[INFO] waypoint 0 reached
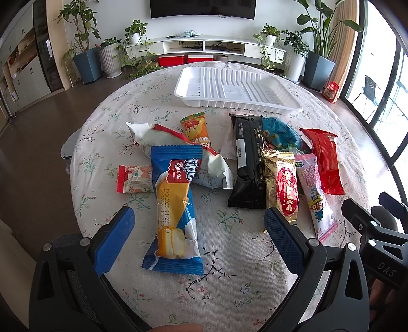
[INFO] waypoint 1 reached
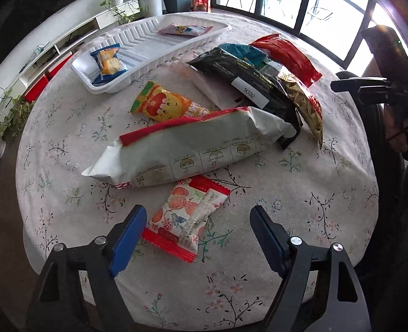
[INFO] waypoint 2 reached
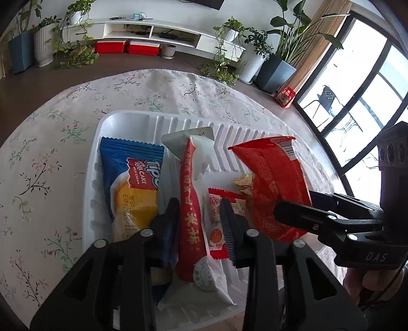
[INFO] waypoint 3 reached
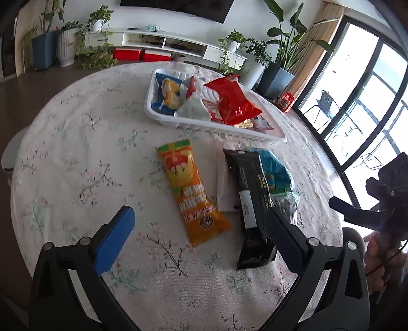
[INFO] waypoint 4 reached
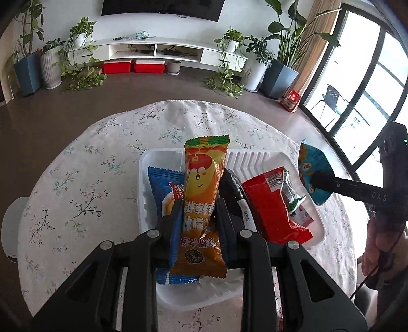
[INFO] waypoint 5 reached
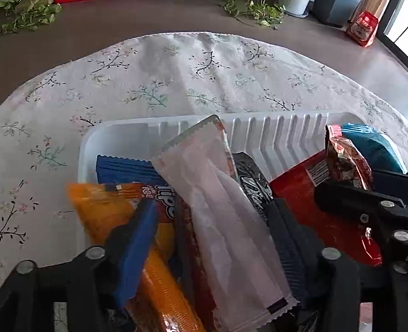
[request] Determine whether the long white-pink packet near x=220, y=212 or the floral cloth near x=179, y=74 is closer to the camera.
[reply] the long white-pink packet
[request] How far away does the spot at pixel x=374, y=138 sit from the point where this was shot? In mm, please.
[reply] about 157 mm
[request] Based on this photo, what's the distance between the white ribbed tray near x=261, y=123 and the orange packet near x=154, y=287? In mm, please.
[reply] about 160 mm
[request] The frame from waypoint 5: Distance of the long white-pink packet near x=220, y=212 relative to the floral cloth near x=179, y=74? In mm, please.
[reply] about 194 mm
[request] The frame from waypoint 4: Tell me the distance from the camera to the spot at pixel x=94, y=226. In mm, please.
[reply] about 155 mm
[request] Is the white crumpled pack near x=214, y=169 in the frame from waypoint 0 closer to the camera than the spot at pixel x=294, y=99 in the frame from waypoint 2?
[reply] yep
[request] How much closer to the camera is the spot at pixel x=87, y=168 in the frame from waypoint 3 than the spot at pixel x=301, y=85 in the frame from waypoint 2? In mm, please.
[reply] 1703 mm
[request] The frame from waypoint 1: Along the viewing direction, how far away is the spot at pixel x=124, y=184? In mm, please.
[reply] about 135 mm
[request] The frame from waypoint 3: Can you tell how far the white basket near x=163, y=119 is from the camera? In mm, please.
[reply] about 214 mm
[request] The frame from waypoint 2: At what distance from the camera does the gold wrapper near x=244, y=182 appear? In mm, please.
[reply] about 183 mm
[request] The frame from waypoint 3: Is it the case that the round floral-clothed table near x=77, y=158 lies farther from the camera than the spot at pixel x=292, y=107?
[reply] nope
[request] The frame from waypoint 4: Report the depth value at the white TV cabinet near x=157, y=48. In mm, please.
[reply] about 1374 mm
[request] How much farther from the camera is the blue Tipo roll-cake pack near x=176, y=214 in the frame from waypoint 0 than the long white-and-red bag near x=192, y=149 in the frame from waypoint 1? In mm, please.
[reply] 23 mm
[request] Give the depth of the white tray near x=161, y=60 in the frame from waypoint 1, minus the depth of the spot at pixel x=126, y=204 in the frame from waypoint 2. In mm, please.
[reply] 111 mm
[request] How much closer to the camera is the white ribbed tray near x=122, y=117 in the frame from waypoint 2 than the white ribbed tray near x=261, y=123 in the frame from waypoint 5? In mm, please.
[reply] 68 mm
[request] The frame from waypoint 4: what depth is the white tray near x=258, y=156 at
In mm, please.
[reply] about 270 mm
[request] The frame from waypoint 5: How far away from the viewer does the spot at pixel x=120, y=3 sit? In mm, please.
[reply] about 1355 mm
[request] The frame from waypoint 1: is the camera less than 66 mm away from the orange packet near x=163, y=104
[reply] nope
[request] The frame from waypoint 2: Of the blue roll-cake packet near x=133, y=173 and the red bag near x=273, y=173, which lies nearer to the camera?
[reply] the blue roll-cake packet
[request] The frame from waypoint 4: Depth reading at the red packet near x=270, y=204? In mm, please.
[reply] about 173 mm
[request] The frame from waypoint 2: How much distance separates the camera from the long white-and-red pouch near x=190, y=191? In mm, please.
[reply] about 105 mm
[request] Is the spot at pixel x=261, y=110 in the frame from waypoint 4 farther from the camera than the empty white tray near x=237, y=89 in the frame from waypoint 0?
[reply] yep
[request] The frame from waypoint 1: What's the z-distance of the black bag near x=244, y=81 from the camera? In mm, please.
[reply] about 154 mm
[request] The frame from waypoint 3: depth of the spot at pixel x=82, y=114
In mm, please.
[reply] about 209 mm
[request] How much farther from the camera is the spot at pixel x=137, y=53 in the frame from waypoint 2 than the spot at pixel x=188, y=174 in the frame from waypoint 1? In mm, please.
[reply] 1240 mm
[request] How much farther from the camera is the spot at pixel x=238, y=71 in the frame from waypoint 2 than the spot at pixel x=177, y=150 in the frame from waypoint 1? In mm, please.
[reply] 1656 mm
